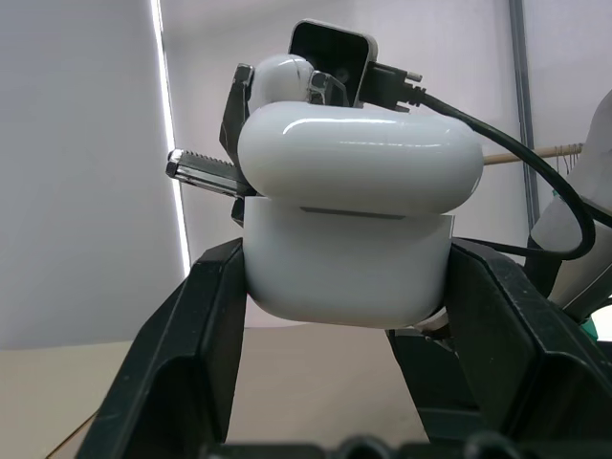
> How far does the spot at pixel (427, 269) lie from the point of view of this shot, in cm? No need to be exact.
9
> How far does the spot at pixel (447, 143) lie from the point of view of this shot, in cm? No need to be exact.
7
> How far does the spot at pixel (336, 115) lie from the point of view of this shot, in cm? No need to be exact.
7
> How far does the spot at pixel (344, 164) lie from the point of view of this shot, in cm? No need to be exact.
7
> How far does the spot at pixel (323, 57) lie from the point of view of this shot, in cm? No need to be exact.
20
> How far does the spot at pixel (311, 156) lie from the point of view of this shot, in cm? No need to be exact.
7
